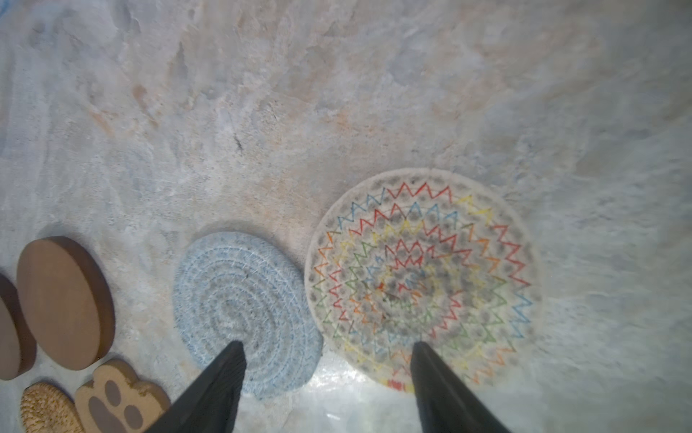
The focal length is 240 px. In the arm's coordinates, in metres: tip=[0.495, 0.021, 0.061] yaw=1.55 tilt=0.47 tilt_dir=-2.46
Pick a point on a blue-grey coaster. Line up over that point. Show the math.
Blue-grey coaster: at (247, 318)
Spot straight below the gripper: (346, 310)
Offset right in the picture ≈ -0.062 m
Offset up in the picture ≈ -0.014 m
Picture right, in the arm's axes = (cos(yaw), sin(yaw)) = (cos(1.55), sin(1.55)) = (0.021, 1.000)
Picture up, in the arm's axes = (-sin(yaw), cos(yaw)) = (-1.000, 0.021)
Move = offset right × picture right + offset up × picture up = -0.062 × (0.021, 1.000) + (-0.014) × (-1.000, 0.021) = (0.013, -0.062) m
Goal = tip + move = (0.495, 0.021) + (0.013, -0.062) = (0.508, -0.041) m
Length of the move = √(0.013² + (-0.062)²) = 0.063 m
Lined up already (within 0.02 m)? 0.063 ≥ 0.02, so no
